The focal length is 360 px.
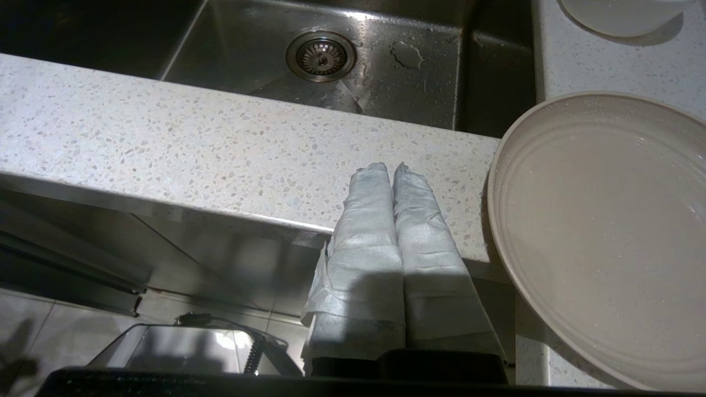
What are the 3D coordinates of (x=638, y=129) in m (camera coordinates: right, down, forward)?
(0.217, -0.055, 0.268)

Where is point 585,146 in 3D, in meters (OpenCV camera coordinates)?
(0.177, -0.041, 0.270)

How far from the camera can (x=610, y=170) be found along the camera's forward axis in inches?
10.42

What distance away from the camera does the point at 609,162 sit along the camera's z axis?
0.874 ft

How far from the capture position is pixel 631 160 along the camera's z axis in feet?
0.87

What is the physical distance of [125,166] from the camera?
0.851 feet

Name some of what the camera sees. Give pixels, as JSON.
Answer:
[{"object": "cream plate", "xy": [600, 231]}]

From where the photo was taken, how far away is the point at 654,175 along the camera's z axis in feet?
0.86

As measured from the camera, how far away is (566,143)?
269mm

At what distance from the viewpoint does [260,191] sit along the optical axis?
25.2 centimetres

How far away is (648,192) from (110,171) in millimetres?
395

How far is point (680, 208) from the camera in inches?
9.85
